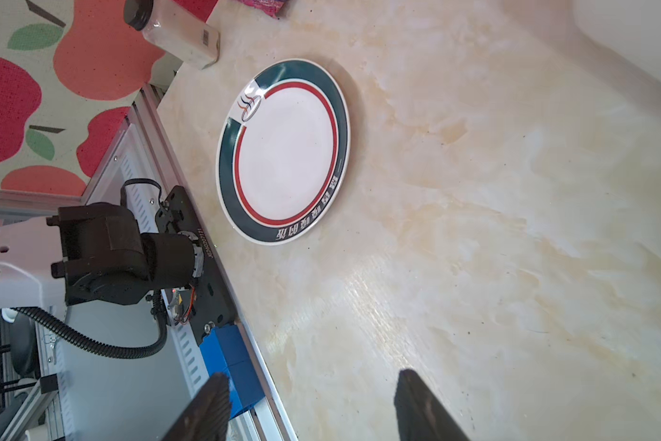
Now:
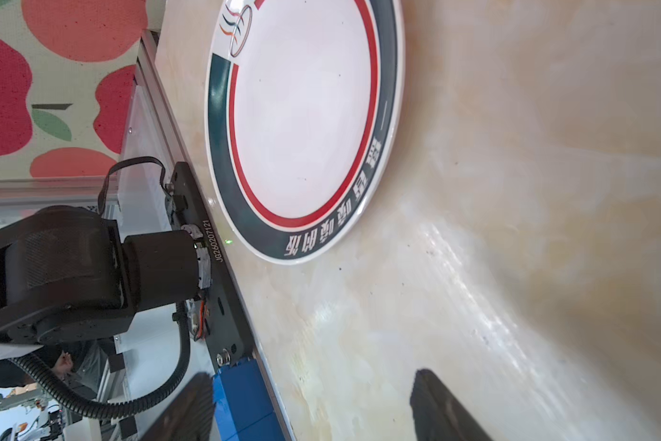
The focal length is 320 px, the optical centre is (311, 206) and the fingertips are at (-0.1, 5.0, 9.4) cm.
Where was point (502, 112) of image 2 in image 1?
[388, 169]
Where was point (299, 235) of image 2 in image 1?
[284, 228]
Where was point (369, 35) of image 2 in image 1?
[333, 127]
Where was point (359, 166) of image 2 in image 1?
[325, 189]
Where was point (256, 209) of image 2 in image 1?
[251, 214]
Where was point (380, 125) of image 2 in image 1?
[337, 170]
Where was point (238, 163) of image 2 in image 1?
[239, 186]
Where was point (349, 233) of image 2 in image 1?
[316, 225]
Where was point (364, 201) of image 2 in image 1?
[327, 205]
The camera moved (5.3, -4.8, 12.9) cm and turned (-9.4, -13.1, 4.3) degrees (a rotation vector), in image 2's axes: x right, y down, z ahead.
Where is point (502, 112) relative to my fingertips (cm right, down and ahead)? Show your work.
Match in image 1: (388, 169)
Lens distortion: small
Corrected for the turn = (388, 169) rotated by (9.4, 13.1, -4.3) degrees = (471, 99)
Disparity in x = 471 − 502 = -31 px
Pixels from centre = 471 − 311 = 160 px
Depth = (focal length × move right − pixels from centre × move ahead) ÷ disparity = (320 × 5.3 − 160 × 12.9) ÷ (-31) = (1696 − 2064) ÷ (-31) = -368 ÷ (-31) = 11.9 cm
Right of the camera ≈ 7.2 cm
Down from the camera ≈ -3.3 cm
From the fingertips = (right, down, depth) − fingertips = (7.2, -3.3, 11.9) − (-0.1, 5.0, 9.4) = (7.3, -8.3, 2.5) cm
If I closed now, would that point be between the fingertips? no
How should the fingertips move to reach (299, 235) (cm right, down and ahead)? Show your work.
Match in image 1: (284, 228)
Lens distortion: small
Corrected for the turn = (284, 228) rotated by (9.4, 13.1, -4.3) degrees = (357, 174)
Disparity in y = 174 − 235 = -61 px
Pixels from centre = 174 − 206 = -32 px
Depth = (focal length × move down − pixels from centre × move ahead) ÷ disparity = (320 × (-4.8) − (-32) × 12.9) ÷ (-61) = (-1536 − (-412.8)) ÷ (-61) = -1123.2 ÷ (-61) = 18.4 cm
Right of the camera = (x − centre x) × depth ÷ focal length = (299 − 311) × 18.4 ÷ 320 = -0.7 cm
Down from the camera = (y − centre y) × depth ÷ focal length = (235 − 206) × 18.4 ÷ 320 = 1.7 cm
From the fingertips = (right, down, depth) − fingertips = (-0.7, 1.7, 18.4) − (-0.1, 5.0, 9.4) = (-0.6, -3.3, 9.0) cm
If I closed now, would that point be between the fingertips? no
